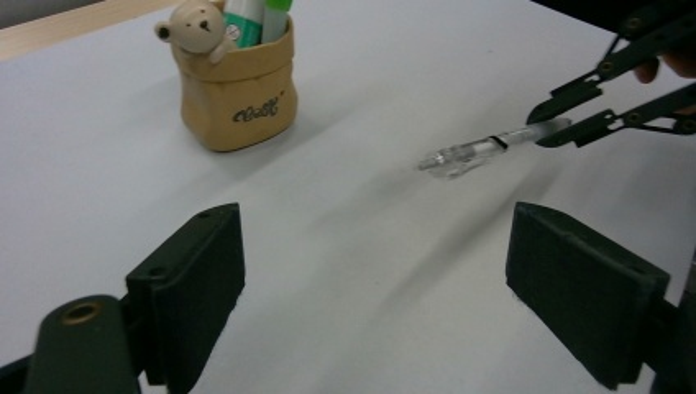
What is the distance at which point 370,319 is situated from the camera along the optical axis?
0.196 m

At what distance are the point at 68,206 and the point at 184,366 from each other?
210mm

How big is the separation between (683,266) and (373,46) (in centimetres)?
31.0

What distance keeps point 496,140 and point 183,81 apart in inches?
7.66

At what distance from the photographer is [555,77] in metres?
0.361

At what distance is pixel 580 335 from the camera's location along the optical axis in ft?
0.245

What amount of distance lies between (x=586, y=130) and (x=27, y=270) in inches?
12.70

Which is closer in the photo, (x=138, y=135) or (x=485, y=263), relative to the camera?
(x=485, y=263)

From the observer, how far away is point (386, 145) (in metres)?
0.279

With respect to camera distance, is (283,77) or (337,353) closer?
(337,353)

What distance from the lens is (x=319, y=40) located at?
364 mm

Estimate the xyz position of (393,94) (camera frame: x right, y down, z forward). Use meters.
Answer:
(0.041, -0.093, 0.320)

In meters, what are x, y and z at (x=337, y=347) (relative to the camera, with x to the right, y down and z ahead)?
(-0.005, 0.078, 0.185)

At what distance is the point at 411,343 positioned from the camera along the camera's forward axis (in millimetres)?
189

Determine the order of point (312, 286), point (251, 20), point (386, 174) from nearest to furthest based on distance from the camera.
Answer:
point (312, 286)
point (251, 20)
point (386, 174)

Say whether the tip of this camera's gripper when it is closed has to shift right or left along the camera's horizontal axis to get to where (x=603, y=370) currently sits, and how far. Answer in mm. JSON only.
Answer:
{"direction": "right", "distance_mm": 41}

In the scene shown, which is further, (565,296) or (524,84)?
(524,84)

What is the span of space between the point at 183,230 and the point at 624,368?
3.73 inches

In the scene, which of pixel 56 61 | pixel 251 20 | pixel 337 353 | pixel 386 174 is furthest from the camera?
pixel 56 61

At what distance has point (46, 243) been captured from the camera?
0.671ft

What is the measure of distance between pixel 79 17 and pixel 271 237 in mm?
369

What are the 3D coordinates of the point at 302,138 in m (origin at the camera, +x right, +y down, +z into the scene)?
(-0.035, -0.045, 0.275)

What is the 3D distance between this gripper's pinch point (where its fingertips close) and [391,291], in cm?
10.5

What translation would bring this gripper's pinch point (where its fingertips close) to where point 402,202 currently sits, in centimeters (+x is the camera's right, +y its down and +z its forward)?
(2.8, -0.4, 13.3)

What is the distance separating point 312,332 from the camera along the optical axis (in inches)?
7.42

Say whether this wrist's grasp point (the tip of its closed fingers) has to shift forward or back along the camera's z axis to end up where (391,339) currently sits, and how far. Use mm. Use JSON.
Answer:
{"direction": "forward", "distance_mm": 77}

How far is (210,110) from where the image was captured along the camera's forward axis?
0.228 m
